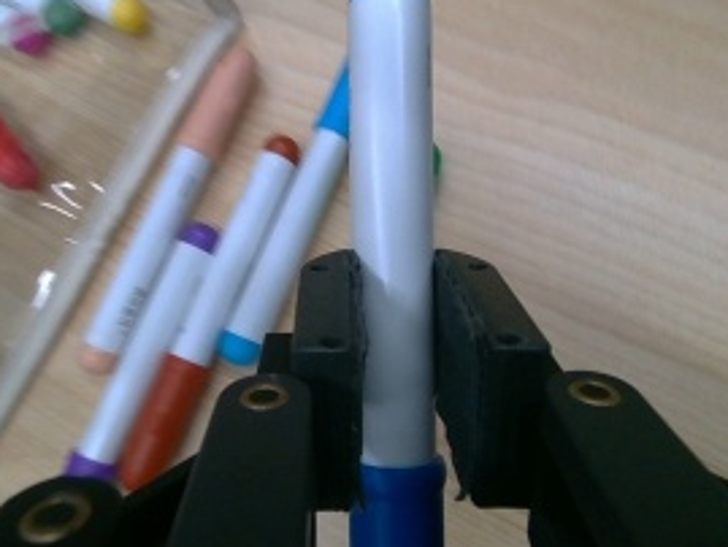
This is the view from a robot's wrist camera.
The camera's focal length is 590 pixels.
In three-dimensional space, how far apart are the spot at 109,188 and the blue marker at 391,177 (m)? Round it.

about 0.15 m

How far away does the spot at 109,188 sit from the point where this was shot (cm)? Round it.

about 22 cm

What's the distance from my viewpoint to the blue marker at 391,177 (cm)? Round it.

about 11 cm

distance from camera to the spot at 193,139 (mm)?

about 219 mm

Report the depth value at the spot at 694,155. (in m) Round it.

about 0.21 m

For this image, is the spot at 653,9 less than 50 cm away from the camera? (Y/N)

Y

